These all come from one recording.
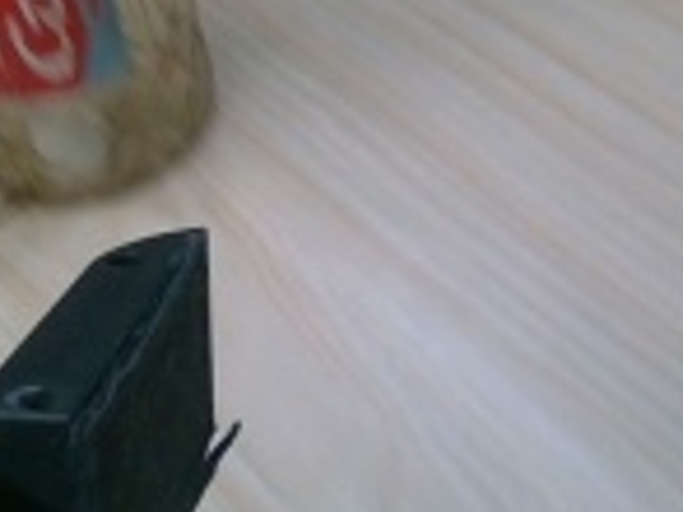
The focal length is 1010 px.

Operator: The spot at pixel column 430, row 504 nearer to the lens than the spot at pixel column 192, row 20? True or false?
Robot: True.
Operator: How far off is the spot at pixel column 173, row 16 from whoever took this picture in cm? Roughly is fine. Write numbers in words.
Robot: Twenty-five centimetres.
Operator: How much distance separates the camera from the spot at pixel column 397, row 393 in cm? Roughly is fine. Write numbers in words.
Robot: Twenty-two centimetres.
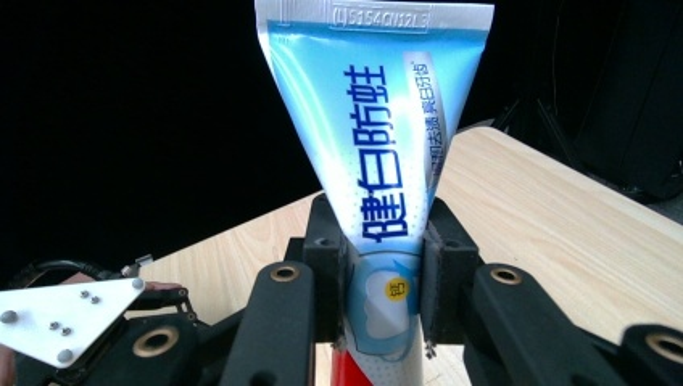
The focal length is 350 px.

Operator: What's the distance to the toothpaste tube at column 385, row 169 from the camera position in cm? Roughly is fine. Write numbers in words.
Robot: Eight centimetres.
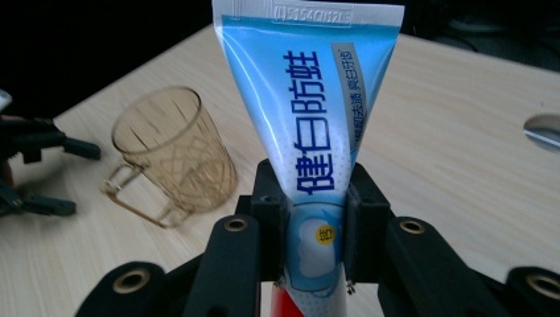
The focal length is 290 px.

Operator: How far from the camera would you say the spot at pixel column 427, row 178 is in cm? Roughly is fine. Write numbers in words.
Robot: Twenty-six centimetres.
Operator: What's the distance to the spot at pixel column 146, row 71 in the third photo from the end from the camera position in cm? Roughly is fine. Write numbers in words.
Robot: Twenty-five centimetres.
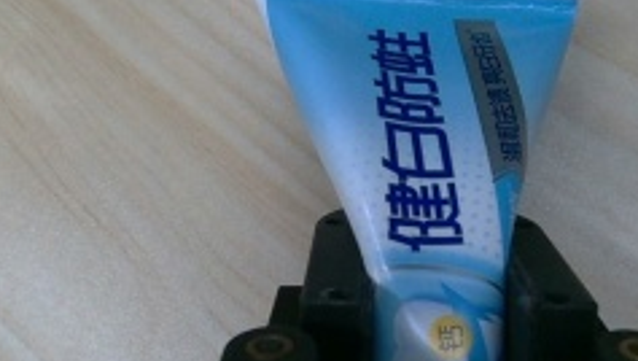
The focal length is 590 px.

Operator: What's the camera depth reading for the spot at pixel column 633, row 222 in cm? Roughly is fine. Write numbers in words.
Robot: Eleven centimetres.
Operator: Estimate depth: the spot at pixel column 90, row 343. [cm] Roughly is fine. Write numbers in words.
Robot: Thirteen centimetres.
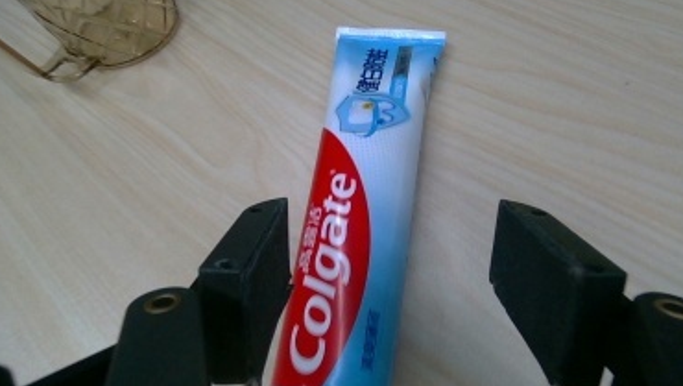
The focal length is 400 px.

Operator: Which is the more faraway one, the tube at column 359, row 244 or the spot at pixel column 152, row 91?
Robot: The spot at pixel column 152, row 91.
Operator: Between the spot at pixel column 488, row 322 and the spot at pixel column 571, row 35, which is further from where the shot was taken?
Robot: The spot at pixel column 571, row 35.
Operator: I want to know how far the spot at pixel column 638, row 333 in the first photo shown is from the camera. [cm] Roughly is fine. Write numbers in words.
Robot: Twenty-two centimetres.
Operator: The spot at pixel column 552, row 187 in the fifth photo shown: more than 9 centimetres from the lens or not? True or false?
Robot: True.
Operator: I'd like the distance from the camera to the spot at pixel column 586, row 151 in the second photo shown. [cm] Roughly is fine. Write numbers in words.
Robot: One hundred sixteen centimetres.
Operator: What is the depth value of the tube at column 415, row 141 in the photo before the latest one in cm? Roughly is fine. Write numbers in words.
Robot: Eight centimetres.
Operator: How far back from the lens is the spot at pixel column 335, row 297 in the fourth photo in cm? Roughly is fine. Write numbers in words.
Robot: Eight centimetres.
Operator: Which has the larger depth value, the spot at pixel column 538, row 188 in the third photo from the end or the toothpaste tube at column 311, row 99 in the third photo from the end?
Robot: The spot at pixel column 538, row 188 in the third photo from the end.
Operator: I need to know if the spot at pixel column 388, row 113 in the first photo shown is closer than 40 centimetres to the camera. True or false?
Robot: True.
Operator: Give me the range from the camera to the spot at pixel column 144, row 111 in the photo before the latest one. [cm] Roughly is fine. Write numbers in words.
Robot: Fourteen centimetres.
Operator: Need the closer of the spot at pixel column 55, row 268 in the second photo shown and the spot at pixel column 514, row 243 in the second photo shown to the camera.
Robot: The spot at pixel column 55, row 268 in the second photo shown.
